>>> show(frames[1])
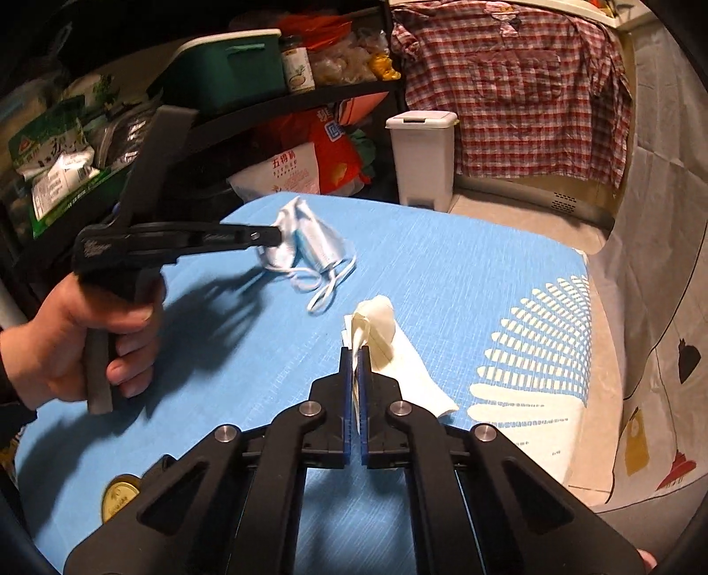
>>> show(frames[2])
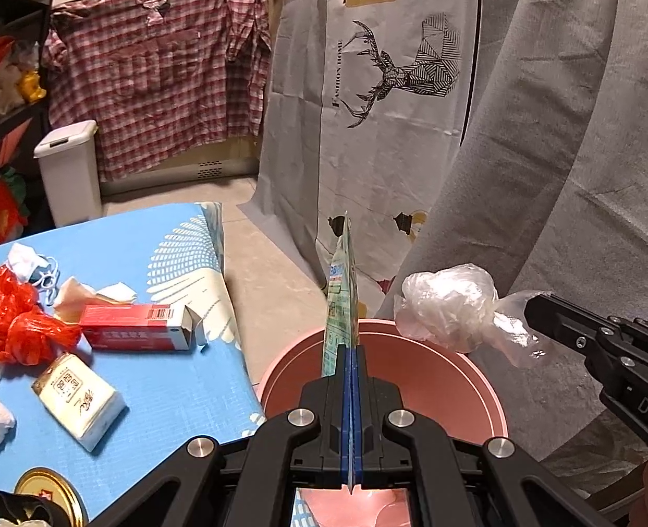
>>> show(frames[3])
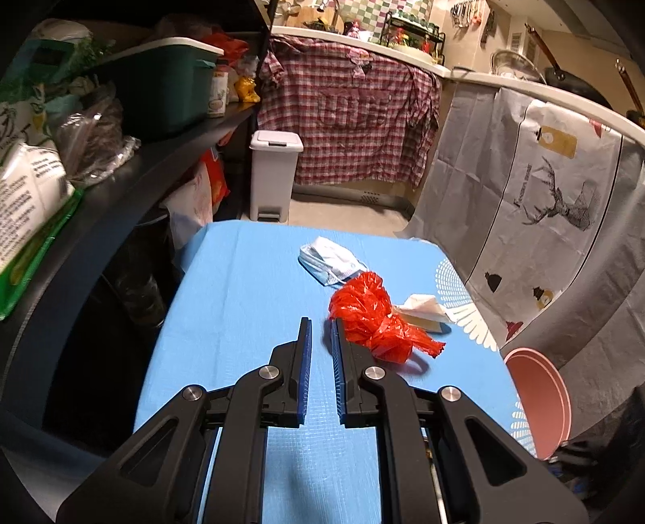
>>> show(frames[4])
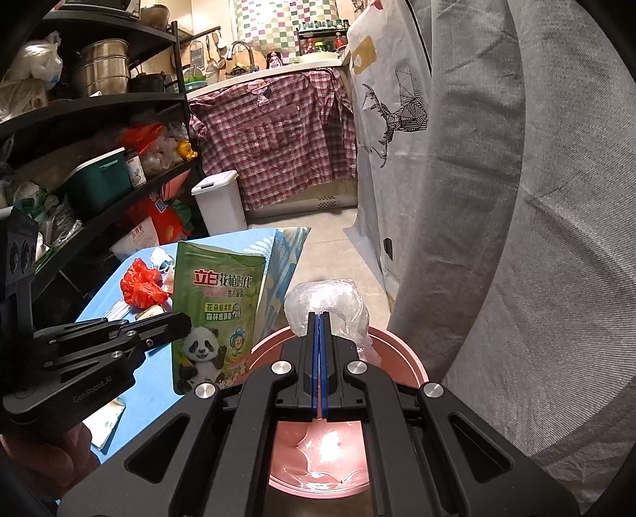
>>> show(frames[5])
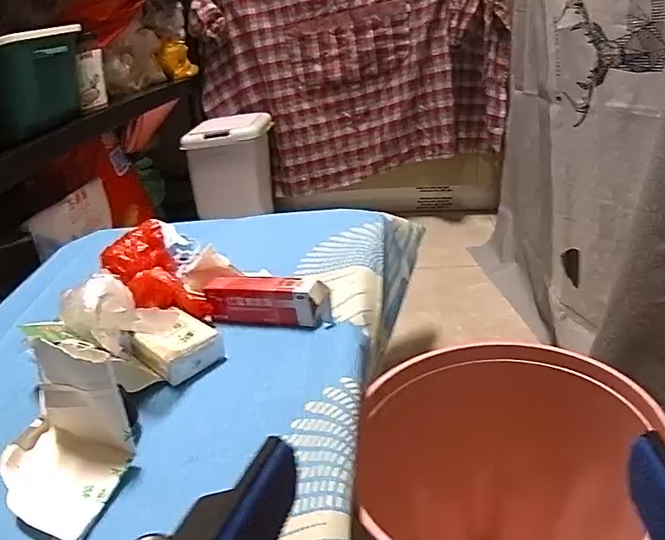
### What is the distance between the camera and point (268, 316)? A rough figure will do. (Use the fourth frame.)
411 mm, roughly.

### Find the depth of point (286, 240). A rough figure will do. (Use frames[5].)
Close to 616 mm.

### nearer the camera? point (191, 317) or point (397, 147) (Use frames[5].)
Point (191, 317), I think.

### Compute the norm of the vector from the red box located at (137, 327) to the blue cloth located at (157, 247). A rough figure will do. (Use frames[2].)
About 164 mm apart.

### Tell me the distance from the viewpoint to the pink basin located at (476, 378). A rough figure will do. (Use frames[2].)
310 mm.

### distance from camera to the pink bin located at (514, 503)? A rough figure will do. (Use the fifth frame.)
Roughly 475 mm.

